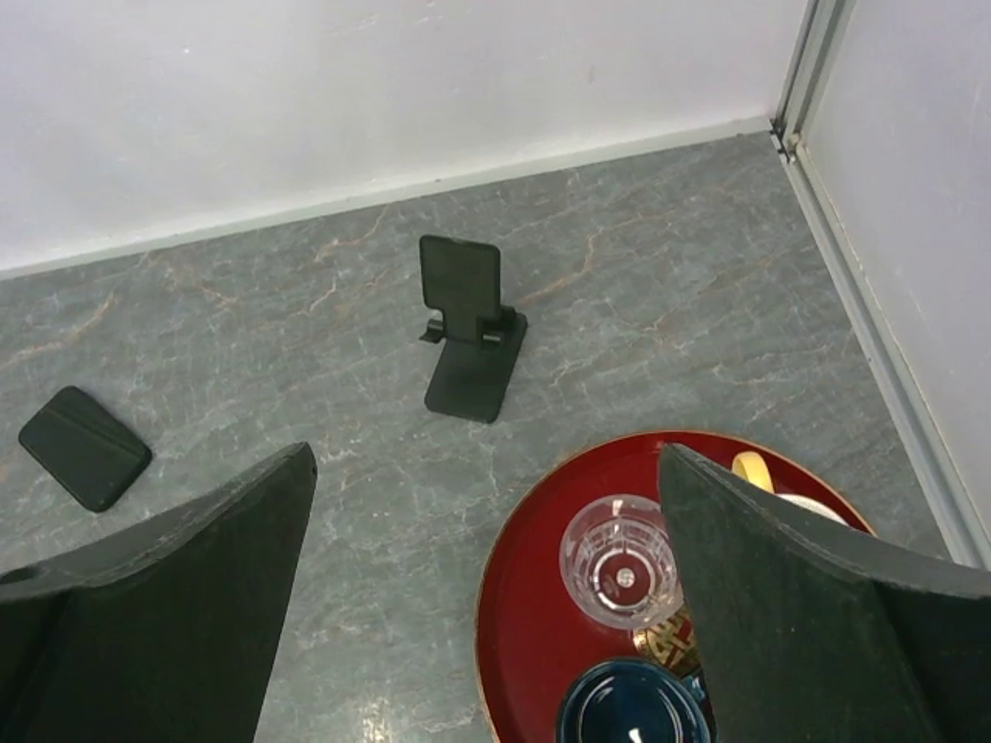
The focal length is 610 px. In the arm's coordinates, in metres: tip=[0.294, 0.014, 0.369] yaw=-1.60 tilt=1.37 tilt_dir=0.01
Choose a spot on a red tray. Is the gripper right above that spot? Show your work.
Red tray: pixel (534, 643)
Where the gripper would land: (578, 623)
Offset right in the picture ~ -0.034 m
Offset up in the picture ~ -0.013 m
Picture right, in the arm's axes = (cos(yaw), sin(yaw)) = (cos(-1.60), sin(-1.60)) = (-0.029, -1.000)
Picture up, in the arm's axes = (-sin(yaw), cos(yaw)) = (1.000, -0.029)
Move = offset right * picture right + offset up * picture up = -0.034 * (-0.029, -1.000) + (-0.013) * (1.000, -0.029) = (-0.012, 0.034) m
Goal = tip + move = (0.294, 0.014) + (-0.012, 0.034) = (0.282, 0.048) m
Length of the move = sqrt((-0.012)**2 + 0.034**2) = 0.036 m
Lined up (within 0.02 m)? 0.036 >= 0.02, so no
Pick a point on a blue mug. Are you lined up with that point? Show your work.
Blue mug: pixel (627, 700)
Where the gripper would land: (578, 623)
Offset right in the picture ~ 0.031 m
Offset up in the picture ~ -0.052 m
Picture right, in the arm's axes = (cos(yaw), sin(yaw)) = (cos(-1.60), sin(-1.60)) = (-0.029, -1.000)
Picture up, in the arm's axes = (-sin(yaw), cos(yaw)) = (1.000, -0.029)
Move = offset right * picture right + offset up * picture up = 0.031 * (-0.029, -1.000) + (-0.052) * (1.000, -0.029) = (-0.053, -0.029) m
Goal = tip + move = (0.294, 0.014) + (-0.053, -0.029) = (0.241, -0.015) m
Length of the move = sqrt((-0.053)**2 + (-0.029)**2) = 0.060 m
Lined up (within 0.02 m)? 0.060 >= 0.02, so no
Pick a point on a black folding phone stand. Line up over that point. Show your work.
Black folding phone stand: pixel (483, 332)
Where the gripper would land: (578, 623)
Offset right in the picture ~ -0.060 m
Offset up in the picture ~ 0.226 m
Picture right, in the arm's axes = (cos(yaw), sin(yaw)) = (cos(-1.60), sin(-1.60)) = (-0.029, -1.000)
Picture up, in the arm's axes = (-sin(yaw), cos(yaw)) = (1.000, -0.029)
Move = offset right * picture right + offset up * picture up = -0.060 * (-0.029, -1.000) + 0.226 * (1.000, -0.029) = (0.228, 0.053) m
Goal = tip + move = (0.294, 0.014) + (0.228, 0.053) = (0.522, 0.067) m
Length of the move = sqrt(0.228**2 + 0.053**2) = 0.234 m
Lined up already (within 0.02 m)? 0.234 >= 0.02, so no
